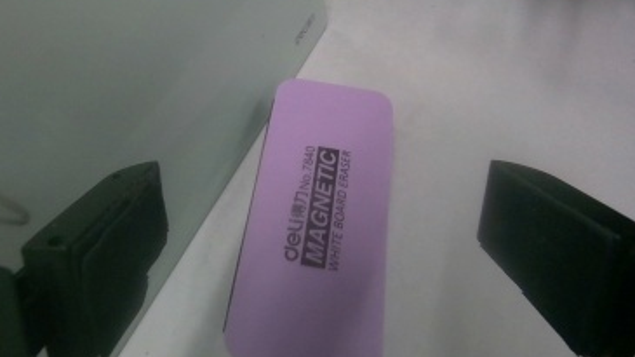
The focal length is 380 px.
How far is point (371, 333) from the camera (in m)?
0.120
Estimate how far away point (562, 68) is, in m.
0.211
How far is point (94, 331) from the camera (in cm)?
6.2
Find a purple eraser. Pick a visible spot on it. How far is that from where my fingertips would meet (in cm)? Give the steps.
Where the fingertips would meet: at (317, 180), depth ≈ 11.4 cm
Purple eraser: at (305, 319), depth ≈ 12.2 cm
Forward = object depth - fingertip depth = 12.2 - 11.4 = 0.8 cm
Right of the fingertips ≈ -0.3 cm
Down from the fingertips ≈ 4.6 cm
Total distance = √(forward² + right² + down²) = √(0.8² + (-0.3)² + 4.6²) = 4.7 cm
